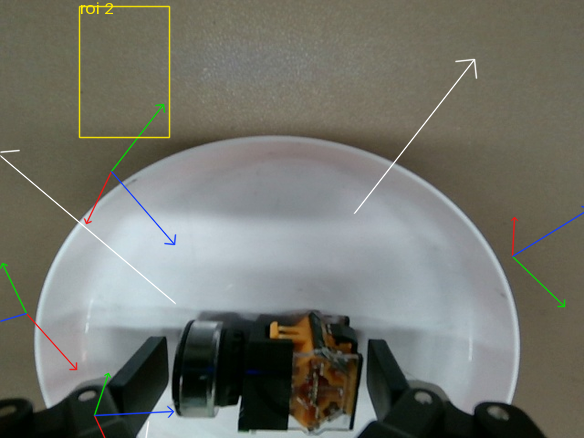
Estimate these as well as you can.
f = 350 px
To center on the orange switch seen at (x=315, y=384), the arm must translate right.
